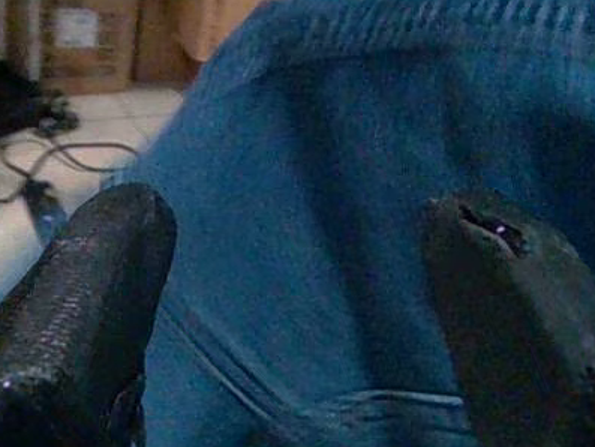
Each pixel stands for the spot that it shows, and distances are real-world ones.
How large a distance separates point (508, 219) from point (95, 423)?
59mm

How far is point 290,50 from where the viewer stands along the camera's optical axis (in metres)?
0.16

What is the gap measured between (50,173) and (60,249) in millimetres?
1135

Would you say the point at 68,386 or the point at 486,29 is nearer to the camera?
the point at 68,386

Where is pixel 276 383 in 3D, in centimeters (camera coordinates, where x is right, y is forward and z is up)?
(-0.7, 19.2, -4.9)

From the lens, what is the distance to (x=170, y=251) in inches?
3.89

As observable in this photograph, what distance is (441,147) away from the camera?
142 millimetres

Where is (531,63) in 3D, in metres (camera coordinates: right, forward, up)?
(0.047, 0.123, 0.032)

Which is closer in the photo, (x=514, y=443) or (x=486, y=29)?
(x=514, y=443)

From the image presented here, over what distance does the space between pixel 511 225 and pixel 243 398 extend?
12.8 centimetres

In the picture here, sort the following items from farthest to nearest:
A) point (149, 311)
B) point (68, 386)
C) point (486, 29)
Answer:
point (486, 29), point (149, 311), point (68, 386)

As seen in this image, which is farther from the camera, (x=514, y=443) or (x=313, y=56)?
(x=313, y=56)

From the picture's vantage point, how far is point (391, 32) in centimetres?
14.0

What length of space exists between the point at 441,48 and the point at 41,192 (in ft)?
3.45

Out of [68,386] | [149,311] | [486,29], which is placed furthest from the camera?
[486,29]

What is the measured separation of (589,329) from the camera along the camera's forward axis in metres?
0.07

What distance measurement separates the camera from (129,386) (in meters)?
0.07

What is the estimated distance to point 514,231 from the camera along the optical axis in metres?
0.08

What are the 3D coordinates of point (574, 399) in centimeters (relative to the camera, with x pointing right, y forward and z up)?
(2.8, 6.5, -1.8)

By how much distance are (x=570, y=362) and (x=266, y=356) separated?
5.22 inches

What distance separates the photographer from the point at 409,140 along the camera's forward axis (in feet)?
0.48

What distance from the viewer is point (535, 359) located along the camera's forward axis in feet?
0.23
